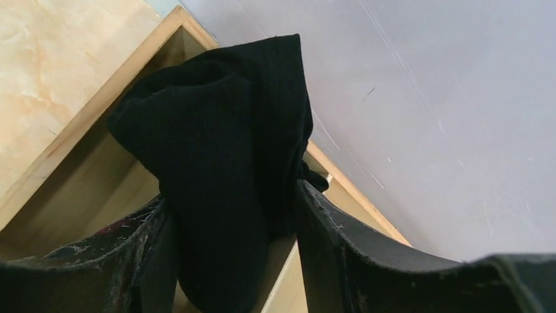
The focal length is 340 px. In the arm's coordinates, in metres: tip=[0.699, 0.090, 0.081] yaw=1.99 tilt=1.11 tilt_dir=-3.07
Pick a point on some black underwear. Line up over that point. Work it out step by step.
Black underwear: pixel (231, 126)
Going straight down, the gripper lands at: (241, 189)
Error right in the image ≈ -0.022 m
Error up in the image ≈ 0.022 m
Image right, in the arm's axes = (cos(yaw), sin(yaw)) = (cos(1.99), sin(1.99)) = (-0.407, 0.913)
Image up, in the arm's axes = (-sin(yaw), cos(yaw)) = (-0.913, -0.407)
Move = error right * image right + error up * image up = -0.022 * (-0.407, 0.913) + 0.022 * (-0.913, -0.407) = (-0.011, -0.029) m
Target = tip + move = (0.699, 0.090) + (-0.011, -0.029) = (0.688, 0.061) m
Length of the move = sqrt((-0.011)^2 + (-0.029)^2) = 0.031 m
Lined up before moving (within 0.02 m)? 0.031 >= 0.02, so no
